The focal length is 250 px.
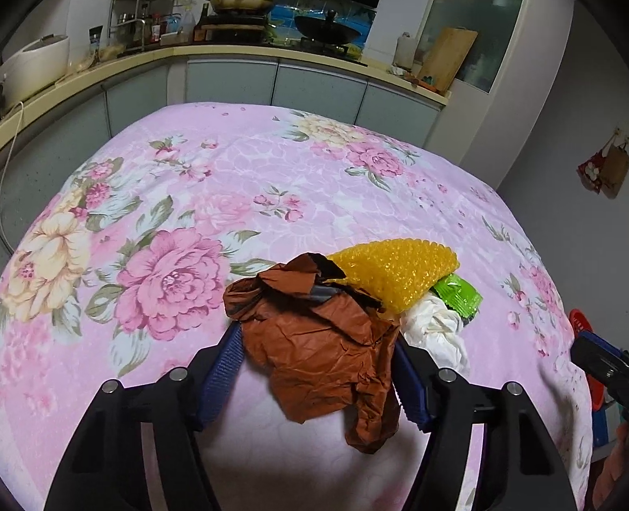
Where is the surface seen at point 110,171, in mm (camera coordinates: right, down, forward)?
(-200, -86, 175)

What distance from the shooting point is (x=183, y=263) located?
5.59 inches

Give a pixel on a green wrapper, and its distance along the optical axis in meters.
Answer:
[460, 293], 0.140 meters

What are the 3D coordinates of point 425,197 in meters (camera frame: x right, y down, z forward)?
(0.131, -0.069, 0.271)

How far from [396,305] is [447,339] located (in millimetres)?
63

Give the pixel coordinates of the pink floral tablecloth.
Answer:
[250,173]

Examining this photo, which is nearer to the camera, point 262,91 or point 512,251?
point 512,251

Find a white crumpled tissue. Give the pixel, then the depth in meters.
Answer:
[433,331], 0.132 meters

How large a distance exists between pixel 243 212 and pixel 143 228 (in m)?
0.078

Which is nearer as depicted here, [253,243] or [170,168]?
[253,243]

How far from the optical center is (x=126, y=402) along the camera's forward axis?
54mm

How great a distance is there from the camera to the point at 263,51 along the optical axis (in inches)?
27.08

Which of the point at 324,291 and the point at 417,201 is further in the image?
the point at 417,201

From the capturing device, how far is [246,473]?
7.8cm

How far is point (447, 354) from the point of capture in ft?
0.408

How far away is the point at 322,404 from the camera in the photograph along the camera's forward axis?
0.308ft

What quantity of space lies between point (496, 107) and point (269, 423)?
3.610 feet

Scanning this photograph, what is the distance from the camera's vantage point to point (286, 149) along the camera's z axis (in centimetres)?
25.8

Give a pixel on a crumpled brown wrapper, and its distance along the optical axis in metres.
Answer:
[328, 351], 0.094 metres

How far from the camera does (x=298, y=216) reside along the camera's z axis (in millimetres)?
195

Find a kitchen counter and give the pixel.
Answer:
(230, 51)

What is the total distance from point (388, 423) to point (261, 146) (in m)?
0.268
